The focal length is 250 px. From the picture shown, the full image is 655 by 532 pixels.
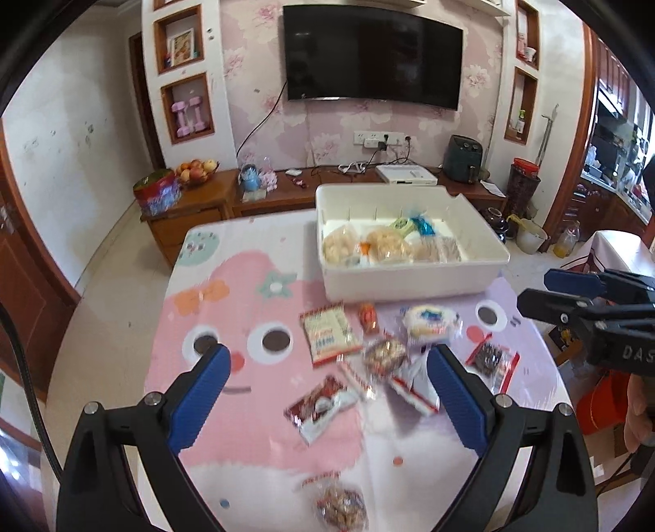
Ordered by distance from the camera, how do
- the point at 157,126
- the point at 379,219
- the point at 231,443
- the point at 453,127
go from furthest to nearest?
the point at 453,127 → the point at 157,126 → the point at 379,219 → the point at 231,443

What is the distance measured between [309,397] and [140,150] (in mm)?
3214

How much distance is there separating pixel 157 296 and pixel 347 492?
1.489m

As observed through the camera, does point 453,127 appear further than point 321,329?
Yes

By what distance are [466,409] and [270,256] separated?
17.37 inches

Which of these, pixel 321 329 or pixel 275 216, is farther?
pixel 275 216

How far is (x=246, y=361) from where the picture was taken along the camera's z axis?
1.066 feet

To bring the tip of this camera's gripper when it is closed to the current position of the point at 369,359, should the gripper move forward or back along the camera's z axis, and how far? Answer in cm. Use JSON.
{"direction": "forward", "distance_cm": 17.0}

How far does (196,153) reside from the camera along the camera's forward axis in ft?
3.964

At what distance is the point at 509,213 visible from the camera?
147.3 cm

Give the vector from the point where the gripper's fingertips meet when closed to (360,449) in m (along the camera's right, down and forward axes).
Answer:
(0.040, 0.165, 0.109)

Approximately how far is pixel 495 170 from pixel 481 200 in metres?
0.478

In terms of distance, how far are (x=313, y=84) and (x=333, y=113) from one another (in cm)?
23.5

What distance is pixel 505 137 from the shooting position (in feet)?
4.285

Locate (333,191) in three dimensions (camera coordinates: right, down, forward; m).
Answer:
(0.015, -0.175, 0.492)

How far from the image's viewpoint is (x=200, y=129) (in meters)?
1.148

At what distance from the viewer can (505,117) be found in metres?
1.189

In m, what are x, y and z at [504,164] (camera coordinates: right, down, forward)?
(1.389, -0.878, 1.449)

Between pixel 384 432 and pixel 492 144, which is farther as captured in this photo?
pixel 492 144

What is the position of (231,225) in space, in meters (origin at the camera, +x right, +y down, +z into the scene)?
(-0.222, -0.123, 0.555)

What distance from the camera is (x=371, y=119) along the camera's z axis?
1322mm

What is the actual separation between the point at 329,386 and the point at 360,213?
1.225ft

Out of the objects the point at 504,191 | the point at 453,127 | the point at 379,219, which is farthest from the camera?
the point at 504,191

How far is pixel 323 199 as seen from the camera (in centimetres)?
49.8

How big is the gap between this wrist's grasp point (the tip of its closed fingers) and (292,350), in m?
0.222

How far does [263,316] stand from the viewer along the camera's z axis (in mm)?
378

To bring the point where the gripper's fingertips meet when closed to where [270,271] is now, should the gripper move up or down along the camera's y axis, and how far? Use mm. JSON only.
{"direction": "up", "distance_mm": 46}
